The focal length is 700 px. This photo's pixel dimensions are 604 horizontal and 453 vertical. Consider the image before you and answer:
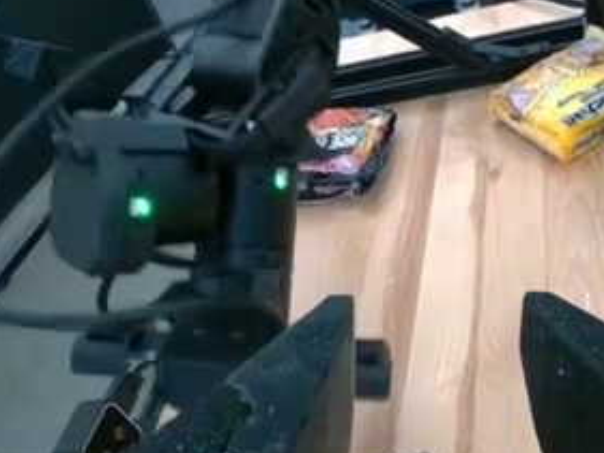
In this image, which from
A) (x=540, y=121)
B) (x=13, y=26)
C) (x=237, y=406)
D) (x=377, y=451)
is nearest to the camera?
(x=237, y=406)

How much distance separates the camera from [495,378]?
0.426 m

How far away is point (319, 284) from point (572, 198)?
209mm

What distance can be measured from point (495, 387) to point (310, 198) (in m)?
0.275

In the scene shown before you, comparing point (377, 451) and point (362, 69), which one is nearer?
point (377, 451)

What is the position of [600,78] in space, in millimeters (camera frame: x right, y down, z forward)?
(258, -128, 572)

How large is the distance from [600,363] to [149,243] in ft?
0.909

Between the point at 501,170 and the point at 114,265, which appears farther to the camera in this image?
the point at 501,170

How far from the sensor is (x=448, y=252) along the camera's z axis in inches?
20.74

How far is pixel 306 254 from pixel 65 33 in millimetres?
2724

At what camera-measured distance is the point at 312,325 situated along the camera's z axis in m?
0.093

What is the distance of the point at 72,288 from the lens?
2230 millimetres

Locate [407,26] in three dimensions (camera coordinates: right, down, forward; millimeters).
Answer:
(104, -196, 667)

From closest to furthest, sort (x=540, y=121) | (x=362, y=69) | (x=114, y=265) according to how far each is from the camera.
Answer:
(x=114, y=265), (x=540, y=121), (x=362, y=69)

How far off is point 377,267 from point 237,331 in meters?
0.212

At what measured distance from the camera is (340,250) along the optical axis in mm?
578

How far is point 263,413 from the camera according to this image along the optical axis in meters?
0.068

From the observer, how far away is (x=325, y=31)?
370mm

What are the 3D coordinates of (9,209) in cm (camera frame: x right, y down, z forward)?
(-110.4, -6.7, 274.3)

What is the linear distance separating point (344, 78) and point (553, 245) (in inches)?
14.19

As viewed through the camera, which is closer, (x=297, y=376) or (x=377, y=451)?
(x=297, y=376)

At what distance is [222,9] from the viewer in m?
0.373

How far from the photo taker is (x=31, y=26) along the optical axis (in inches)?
111.70
